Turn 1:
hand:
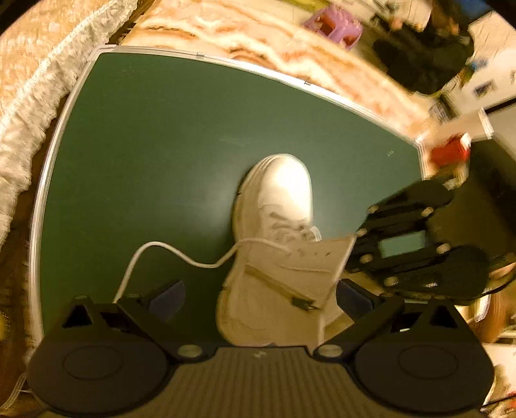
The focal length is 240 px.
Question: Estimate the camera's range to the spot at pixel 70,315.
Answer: Close to 6.4 centimetres.

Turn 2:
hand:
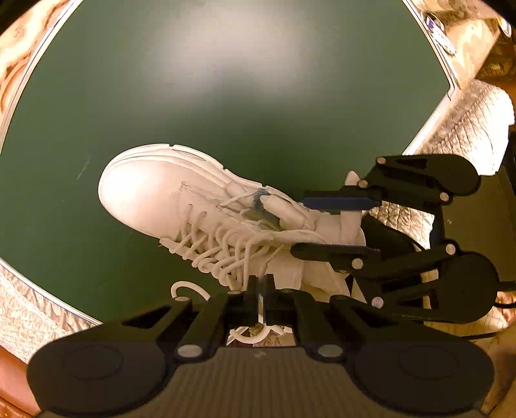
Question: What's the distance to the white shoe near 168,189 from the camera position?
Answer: Its depth is about 23.1 centimetres.

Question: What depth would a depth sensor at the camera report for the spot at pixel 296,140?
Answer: Looks like 32.0 centimetres.

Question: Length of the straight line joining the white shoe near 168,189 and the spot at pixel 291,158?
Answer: My estimate is 18.0 centimetres.

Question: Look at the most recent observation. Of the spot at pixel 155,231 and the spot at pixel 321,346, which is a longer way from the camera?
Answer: Probably the spot at pixel 155,231.

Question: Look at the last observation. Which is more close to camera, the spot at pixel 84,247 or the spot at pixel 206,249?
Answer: The spot at pixel 206,249.

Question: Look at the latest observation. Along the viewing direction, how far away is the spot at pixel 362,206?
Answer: Roughly 15.9 centimetres.

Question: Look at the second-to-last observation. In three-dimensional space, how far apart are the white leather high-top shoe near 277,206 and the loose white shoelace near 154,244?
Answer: Estimated: 17.3 centimetres.

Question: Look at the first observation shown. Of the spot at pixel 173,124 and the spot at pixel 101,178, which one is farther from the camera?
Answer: It would be the spot at pixel 173,124.

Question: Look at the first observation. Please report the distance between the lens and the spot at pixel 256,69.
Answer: The camera is 41.0 centimetres from the spot at pixel 256,69.

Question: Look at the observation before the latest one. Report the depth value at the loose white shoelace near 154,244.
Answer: Estimated at 30.5 centimetres.

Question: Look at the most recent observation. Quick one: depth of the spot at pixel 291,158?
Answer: I'd estimate 33.1 centimetres.

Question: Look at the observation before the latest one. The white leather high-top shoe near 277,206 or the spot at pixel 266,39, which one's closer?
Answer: Looks like the white leather high-top shoe near 277,206.

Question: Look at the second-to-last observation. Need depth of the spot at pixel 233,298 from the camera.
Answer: The depth is 29.6 centimetres.

